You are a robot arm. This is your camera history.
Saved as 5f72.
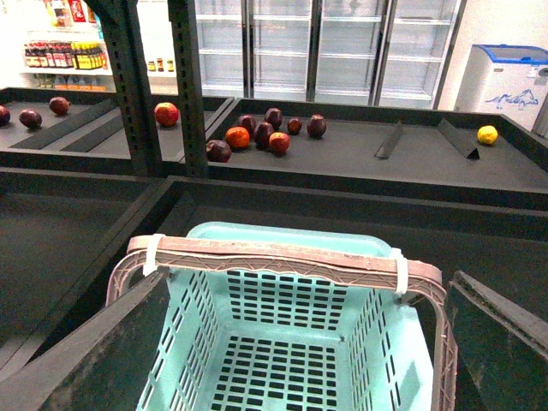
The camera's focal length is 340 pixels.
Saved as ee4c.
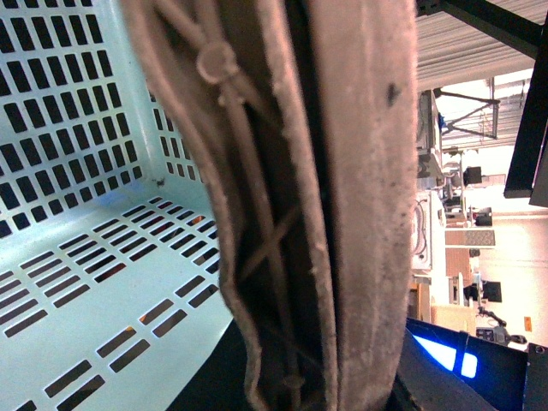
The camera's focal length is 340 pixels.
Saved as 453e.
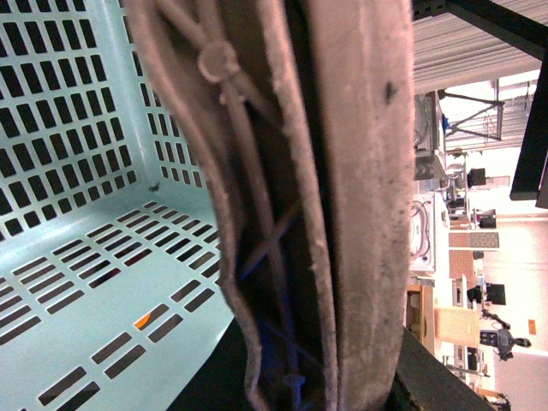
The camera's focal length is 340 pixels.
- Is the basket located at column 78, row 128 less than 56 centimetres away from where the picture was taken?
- yes
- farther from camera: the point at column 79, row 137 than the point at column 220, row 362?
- yes
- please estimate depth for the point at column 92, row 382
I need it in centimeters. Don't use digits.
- twenty centimetres
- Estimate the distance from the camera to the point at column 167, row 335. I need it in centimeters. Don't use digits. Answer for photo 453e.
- twenty-two centimetres
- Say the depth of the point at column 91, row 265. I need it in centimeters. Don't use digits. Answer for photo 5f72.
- sixty-two centimetres
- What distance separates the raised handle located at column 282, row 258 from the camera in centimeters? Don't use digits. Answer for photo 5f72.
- twenty-seven centimetres
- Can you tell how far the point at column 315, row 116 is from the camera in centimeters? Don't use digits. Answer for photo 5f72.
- one hundred thirty-four centimetres
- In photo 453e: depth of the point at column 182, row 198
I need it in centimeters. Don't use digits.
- thirty-four centimetres
